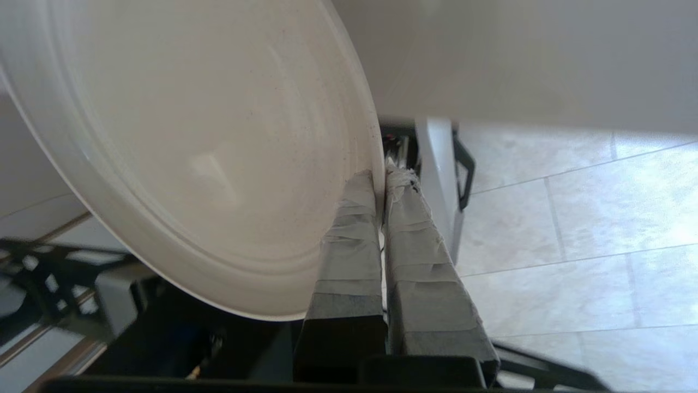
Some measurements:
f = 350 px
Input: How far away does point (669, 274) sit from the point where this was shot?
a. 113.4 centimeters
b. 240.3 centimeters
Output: a.
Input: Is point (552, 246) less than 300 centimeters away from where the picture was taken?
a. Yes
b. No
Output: a.
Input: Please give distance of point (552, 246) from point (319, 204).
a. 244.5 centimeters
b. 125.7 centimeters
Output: b.
